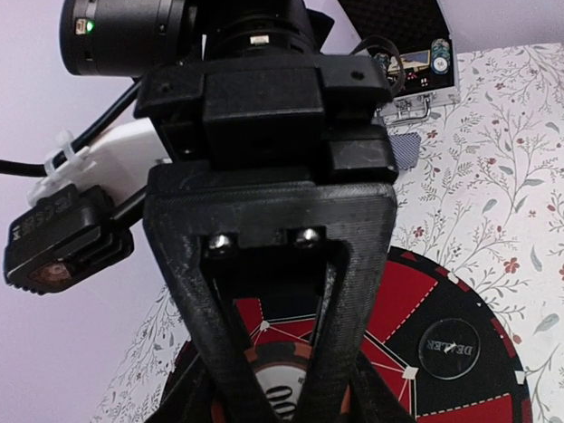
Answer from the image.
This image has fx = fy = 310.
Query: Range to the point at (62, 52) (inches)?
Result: Roughly 4.1 in
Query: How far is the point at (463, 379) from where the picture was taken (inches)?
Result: Roughly 8.6 in
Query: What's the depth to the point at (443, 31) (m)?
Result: Roughly 0.505 m
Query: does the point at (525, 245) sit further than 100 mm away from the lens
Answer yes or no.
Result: Yes
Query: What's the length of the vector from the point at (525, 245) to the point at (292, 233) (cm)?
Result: Roughly 31.1 cm
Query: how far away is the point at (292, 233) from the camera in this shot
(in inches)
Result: Roughly 3.0 in
